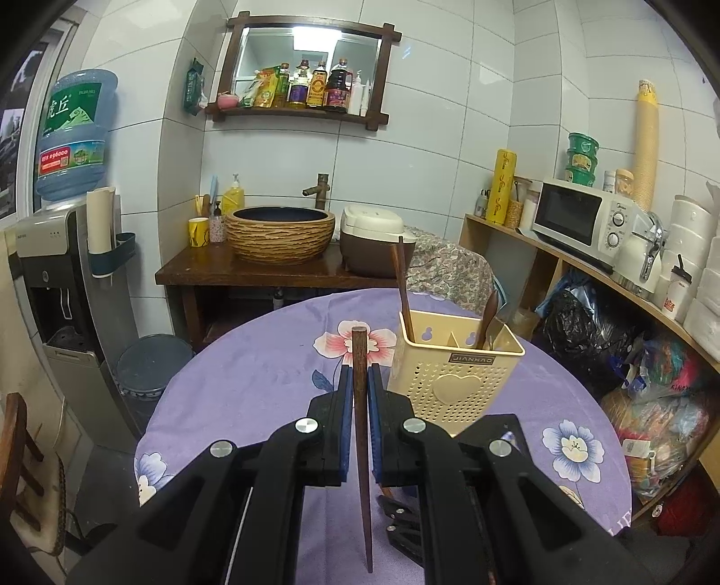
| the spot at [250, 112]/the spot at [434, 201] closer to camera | The spot at [250, 112]. |
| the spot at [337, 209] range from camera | 118 centimetres. |
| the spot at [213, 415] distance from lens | 31 centimetres. |
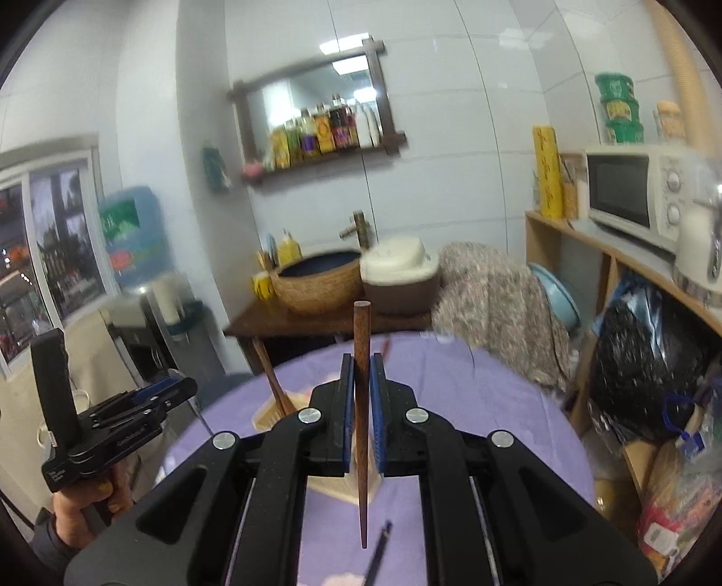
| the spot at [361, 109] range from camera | 95 centimetres. |
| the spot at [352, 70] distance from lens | 93 centimetres. |
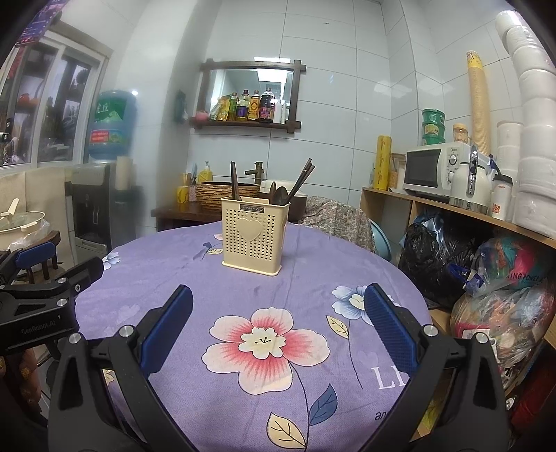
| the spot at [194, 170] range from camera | 139 centimetres. |
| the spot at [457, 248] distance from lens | 56 centimetres. |
